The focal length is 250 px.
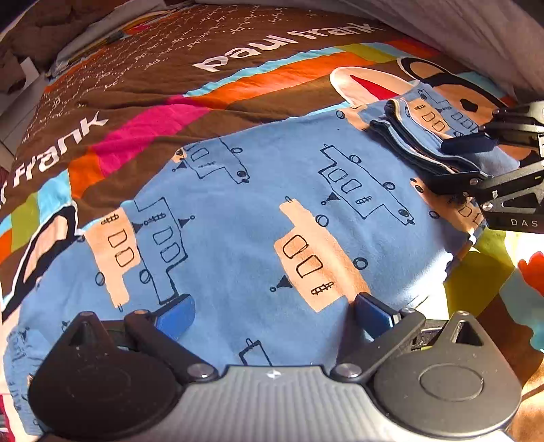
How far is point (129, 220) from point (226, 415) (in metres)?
0.169

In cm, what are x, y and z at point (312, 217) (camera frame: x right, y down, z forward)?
(2.6, -1.3, 17.3)

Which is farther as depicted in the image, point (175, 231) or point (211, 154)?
point (211, 154)

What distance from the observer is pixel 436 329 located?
7.8 centimetres

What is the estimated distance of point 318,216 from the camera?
173mm

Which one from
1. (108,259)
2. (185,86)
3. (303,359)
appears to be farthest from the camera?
(185,86)

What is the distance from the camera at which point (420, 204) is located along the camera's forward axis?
0.568ft

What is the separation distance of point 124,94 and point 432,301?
493 mm

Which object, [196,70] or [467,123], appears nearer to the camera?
[467,123]

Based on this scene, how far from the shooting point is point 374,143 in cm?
21.1

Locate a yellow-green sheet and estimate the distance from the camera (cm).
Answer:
[476,278], 13.4 cm

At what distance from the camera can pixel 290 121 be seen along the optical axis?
0.732ft

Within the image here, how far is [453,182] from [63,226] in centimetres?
36.8

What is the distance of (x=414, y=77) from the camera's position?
0.913ft

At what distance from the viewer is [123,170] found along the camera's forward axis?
0.766 ft

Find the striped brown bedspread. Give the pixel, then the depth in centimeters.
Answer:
[142, 78], 34.9 centimeters

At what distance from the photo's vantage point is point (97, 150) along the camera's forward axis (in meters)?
0.258

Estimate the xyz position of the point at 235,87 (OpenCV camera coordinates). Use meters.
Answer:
(-0.050, -0.192, 0.282)

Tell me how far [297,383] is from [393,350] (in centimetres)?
3.4
